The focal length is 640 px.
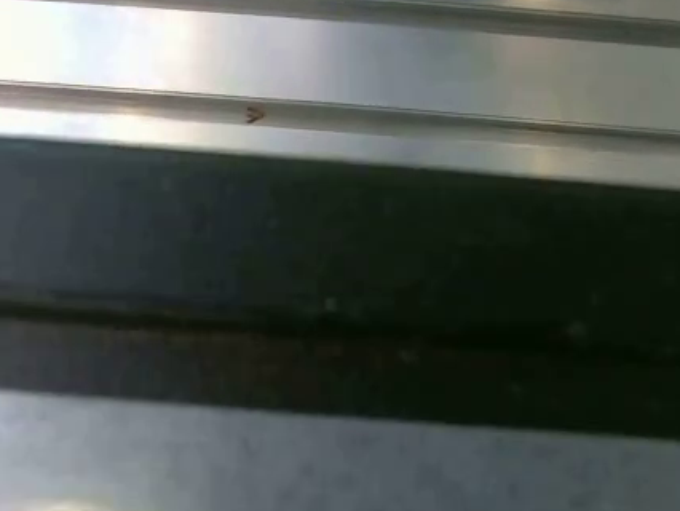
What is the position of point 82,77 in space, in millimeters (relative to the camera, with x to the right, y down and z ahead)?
(-88, -61, 212)

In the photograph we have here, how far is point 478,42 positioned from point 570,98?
1.47 inches

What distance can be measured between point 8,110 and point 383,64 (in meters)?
0.130

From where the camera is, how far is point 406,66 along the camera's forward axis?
8.83 inches

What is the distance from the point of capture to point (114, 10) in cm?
21.7

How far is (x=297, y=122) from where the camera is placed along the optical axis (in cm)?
22.2

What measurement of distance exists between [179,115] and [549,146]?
12.8 cm

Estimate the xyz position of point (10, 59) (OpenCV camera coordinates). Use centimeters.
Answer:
(-11.3, -6.7, 21.0)

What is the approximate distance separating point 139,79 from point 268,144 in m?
0.049

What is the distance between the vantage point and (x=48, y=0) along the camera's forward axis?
0.709ft

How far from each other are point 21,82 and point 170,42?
2.06 inches

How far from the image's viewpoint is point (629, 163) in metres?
0.227

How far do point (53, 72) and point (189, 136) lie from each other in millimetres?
51

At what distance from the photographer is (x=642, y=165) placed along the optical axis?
0.227 metres

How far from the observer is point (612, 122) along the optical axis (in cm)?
22.7

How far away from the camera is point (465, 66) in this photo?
8.92 inches

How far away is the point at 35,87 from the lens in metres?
0.211

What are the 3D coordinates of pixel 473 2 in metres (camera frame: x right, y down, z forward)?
(0.046, -0.088, 0.228)
